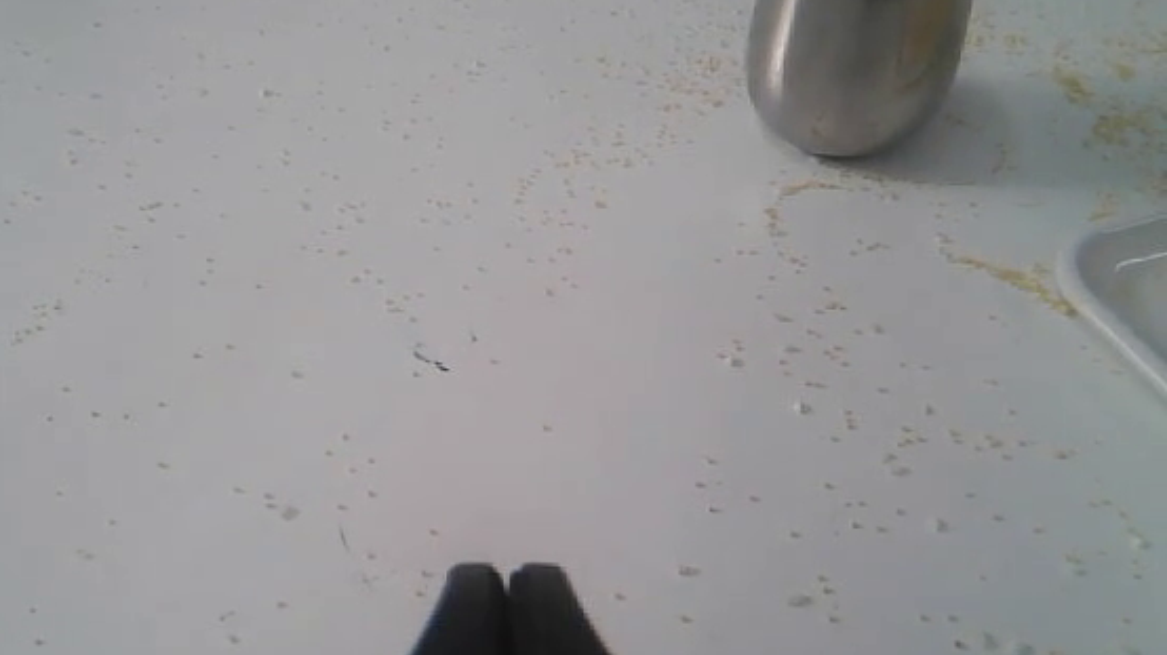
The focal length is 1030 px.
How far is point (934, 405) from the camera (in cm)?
30.9
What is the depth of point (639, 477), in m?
0.295
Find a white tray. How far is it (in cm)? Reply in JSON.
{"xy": [1113, 274], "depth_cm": 33.9}
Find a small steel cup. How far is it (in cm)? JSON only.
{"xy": [860, 20], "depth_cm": 34.9}
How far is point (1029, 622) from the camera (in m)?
0.259
